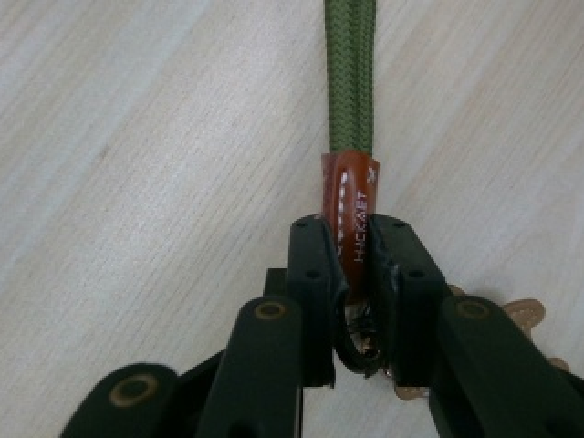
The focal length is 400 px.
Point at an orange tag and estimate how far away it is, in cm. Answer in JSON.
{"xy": [351, 168], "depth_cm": 9.5}
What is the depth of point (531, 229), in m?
0.126
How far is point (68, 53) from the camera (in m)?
0.113
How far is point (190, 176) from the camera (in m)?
0.116
